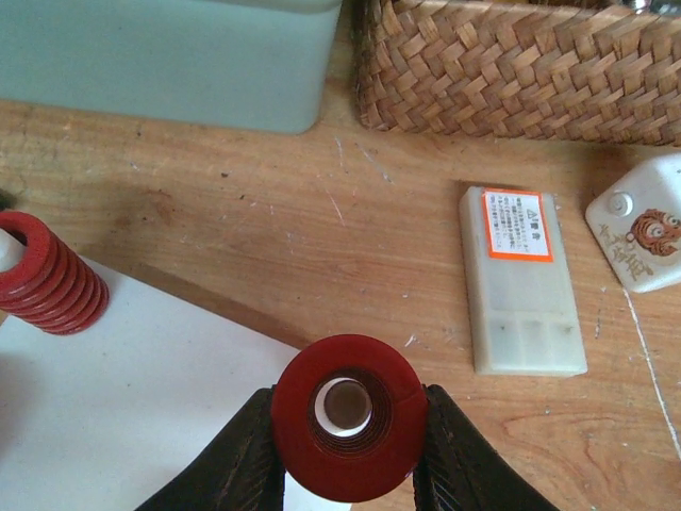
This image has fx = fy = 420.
Prompt: Give an estimate of the distance between the surface at (x=284, y=421) and the table at (x=266, y=213). Report lengths in inches. Roughly is fine. Leave out the unit.
Response: 6

Prompt: How much distance separates the camera from the basket at (x=521, y=64)? Report lengths in inches. Roughly is fine. Leave out the unit.
Response: 8

Prompt: How far does the camera sit from the table at (x=266, y=213)? Report lengths in inches. Roughly is fine. Leave out the unit.
Response: 9

Prompt: Camera distance of the surface at (x=663, y=429)? Report lengths in inches. Roughly is fine. Leave out the unit.
Response: 8

